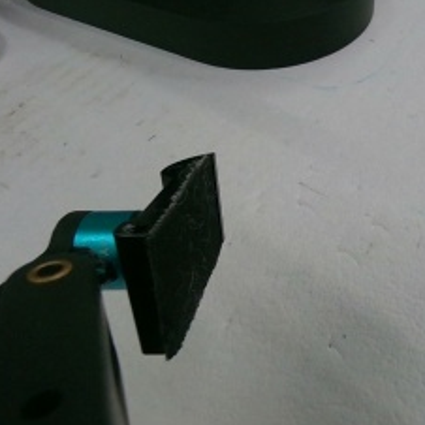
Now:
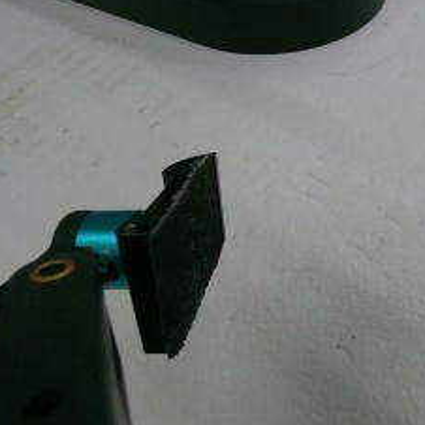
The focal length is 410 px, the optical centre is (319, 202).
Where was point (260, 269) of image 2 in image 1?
[255, 274]
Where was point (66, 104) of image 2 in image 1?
[66, 118]
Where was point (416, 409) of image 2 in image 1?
[403, 401]
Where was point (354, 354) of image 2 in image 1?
[345, 352]
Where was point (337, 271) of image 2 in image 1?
[328, 274]
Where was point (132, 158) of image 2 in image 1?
[131, 170]
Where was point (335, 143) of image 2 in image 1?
[325, 154]
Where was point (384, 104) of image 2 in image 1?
[372, 116]
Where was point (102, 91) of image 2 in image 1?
[101, 105]
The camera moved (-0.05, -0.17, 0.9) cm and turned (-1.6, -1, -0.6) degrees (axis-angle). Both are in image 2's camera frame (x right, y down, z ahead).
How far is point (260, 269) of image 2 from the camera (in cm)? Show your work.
In image 1: (255, 274)
Lens distortion: small
Without the rotation = (255, 274) rotated by (1.6, 1, 0.6) degrees = (262, 261)
Disparity in y = 261 - 269 = -8 px, too small to triangulate
Estimated depth ≈ 15.2 cm
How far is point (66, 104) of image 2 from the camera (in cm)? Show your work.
In image 1: (66, 118)
Lens distortion: small
Without the rotation = (66, 118) rotated by (1.6, 1, 0.6) degrees = (75, 104)
Disparity in x = 75 - 66 = 9 px, too small to triangulate
Estimated depth ≈ 21.2 cm
